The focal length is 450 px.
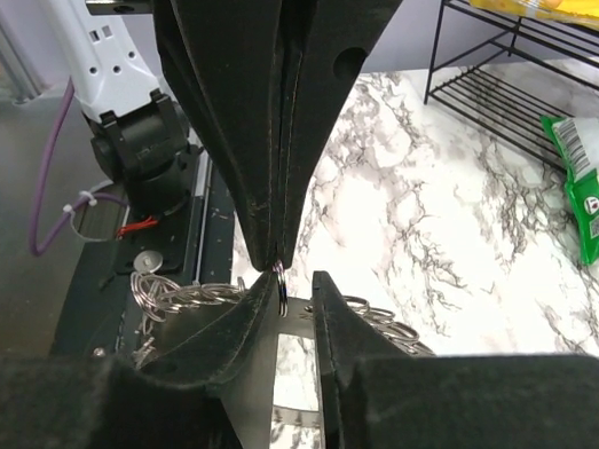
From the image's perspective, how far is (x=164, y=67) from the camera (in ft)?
0.464

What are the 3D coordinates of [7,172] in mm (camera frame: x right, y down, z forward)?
(-377, -67, 587)

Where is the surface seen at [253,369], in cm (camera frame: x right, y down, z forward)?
(-0.9, 2.7, 8.5)

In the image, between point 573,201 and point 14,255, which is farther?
point 14,255

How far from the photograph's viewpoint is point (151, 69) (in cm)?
71.8

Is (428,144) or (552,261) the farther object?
(428,144)

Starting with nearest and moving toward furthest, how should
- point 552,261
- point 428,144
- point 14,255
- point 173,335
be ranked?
point 173,335 → point 552,261 → point 14,255 → point 428,144

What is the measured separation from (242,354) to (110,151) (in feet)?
1.258

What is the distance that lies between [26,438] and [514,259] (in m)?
0.479

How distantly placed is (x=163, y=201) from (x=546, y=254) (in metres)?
0.407

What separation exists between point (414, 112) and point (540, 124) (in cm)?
16.5

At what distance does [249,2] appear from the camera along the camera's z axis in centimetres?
7.9

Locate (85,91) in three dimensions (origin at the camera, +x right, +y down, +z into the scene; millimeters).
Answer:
(-180, -112, 381)

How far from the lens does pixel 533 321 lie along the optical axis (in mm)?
402

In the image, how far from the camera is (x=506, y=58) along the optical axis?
0.686 m

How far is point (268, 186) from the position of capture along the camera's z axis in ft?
0.402

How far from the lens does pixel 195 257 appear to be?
481 millimetres

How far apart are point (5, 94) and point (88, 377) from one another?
2.725 feet

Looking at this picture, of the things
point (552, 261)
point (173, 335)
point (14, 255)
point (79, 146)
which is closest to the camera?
point (173, 335)

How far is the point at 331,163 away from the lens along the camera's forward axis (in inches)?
22.08

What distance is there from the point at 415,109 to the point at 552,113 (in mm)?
183

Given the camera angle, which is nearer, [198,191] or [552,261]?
[552,261]

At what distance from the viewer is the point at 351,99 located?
64.8 centimetres
